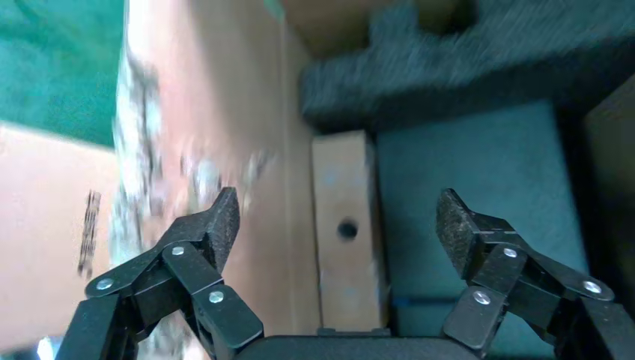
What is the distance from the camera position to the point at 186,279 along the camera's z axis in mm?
94

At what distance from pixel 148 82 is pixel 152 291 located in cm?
13.8

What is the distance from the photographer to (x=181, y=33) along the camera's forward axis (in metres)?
0.21

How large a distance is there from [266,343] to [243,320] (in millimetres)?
12

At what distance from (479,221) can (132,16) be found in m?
0.21

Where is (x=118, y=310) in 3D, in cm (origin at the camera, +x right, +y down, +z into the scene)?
(-5.3, 3.4, 8.6)

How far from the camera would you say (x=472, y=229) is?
0.12m

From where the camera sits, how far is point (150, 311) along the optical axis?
100mm

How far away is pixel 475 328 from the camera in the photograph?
7.5 centimetres

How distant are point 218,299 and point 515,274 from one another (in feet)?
0.28

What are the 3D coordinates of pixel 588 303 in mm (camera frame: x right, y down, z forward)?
(72, 32, 86)

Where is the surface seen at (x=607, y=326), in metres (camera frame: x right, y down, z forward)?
(0.070, 0.035, 0.079)

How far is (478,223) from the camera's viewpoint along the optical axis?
0.13 metres

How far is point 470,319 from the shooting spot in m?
0.08

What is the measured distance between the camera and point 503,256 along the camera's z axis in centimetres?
10.4

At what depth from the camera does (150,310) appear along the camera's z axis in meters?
0.10
